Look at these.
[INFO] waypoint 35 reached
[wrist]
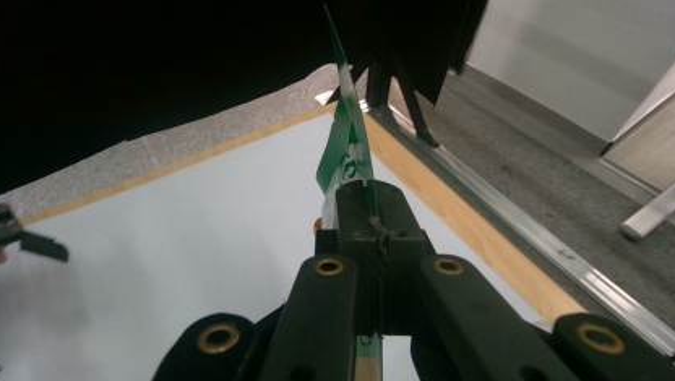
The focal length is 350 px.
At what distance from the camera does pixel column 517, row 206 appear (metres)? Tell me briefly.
About 1.25 m from the camera.
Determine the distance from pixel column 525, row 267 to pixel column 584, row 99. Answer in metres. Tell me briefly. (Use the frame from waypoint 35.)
~1.31 m
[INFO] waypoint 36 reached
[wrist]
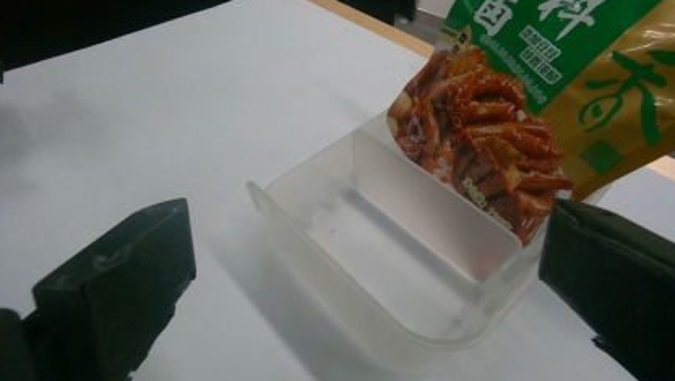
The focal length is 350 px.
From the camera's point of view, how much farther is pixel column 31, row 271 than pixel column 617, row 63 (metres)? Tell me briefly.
Just about 0.08 m.
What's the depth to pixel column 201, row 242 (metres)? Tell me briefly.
I'd estimate 0.26 m.
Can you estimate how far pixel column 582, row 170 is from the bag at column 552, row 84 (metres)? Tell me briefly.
~0.05 m
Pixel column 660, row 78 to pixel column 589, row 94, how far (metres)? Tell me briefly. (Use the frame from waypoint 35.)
Estimated: 0.22 m.
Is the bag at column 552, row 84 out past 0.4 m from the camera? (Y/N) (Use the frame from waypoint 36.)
N
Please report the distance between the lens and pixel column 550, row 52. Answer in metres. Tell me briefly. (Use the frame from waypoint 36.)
Looks like 0.18 m.
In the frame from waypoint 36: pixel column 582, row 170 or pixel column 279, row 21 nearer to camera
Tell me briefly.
Pixel column 582, row 170 is nearer.
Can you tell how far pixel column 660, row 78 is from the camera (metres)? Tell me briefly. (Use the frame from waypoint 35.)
Depth: 1.17 m.
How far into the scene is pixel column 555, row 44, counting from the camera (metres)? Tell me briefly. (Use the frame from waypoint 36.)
0.18 m from the camera.
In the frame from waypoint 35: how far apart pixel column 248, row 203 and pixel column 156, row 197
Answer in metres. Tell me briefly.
That's roughly 0.12 m.
